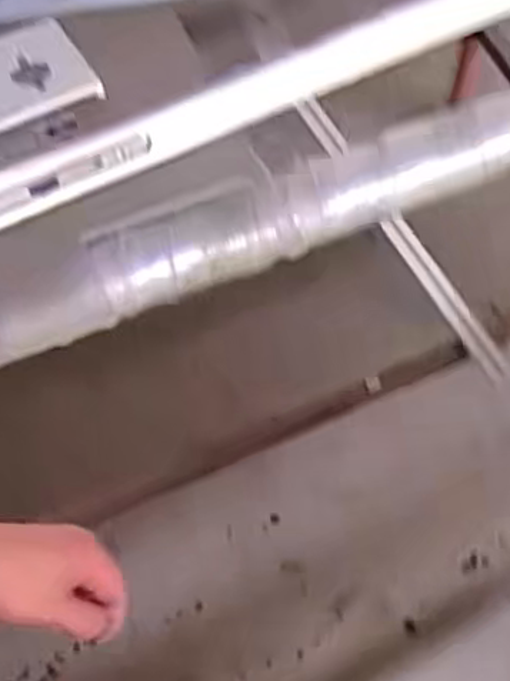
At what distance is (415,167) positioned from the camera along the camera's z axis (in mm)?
964

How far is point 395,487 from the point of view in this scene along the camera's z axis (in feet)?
5.370

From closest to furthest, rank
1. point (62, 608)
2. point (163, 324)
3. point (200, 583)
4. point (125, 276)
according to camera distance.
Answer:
point (62, 608) → point (125, 276) → point (200, 583) → point (163, 324)

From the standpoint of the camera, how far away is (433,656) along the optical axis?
150.9 cm

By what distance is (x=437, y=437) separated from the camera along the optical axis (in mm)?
1647

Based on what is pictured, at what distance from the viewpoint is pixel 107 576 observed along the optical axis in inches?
26.36

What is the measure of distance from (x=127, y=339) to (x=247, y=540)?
1.390ft

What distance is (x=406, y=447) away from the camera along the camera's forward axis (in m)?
1.644

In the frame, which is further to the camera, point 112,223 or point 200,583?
point 200,583

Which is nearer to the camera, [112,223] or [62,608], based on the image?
[62,608]

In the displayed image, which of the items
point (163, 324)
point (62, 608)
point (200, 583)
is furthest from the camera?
point (163, 324)

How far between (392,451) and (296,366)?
0.225 m

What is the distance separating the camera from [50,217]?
87.2 centimetres

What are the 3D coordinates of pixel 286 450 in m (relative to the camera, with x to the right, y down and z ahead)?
(0.055, 0.195, 1.672)

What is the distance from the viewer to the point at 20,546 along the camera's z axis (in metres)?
0.620

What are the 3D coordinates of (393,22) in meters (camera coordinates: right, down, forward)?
(0.131, -0.292, 0.925)

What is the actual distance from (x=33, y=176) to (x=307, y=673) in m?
0.967

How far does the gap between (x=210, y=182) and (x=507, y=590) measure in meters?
0.975

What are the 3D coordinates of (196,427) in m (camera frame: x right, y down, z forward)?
(-0.106, 0.162, 1.756)

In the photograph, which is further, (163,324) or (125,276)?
(163,324)

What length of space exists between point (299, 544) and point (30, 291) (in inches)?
35.68

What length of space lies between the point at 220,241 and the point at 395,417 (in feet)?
2.750

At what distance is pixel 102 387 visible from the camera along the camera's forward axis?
5.833ft
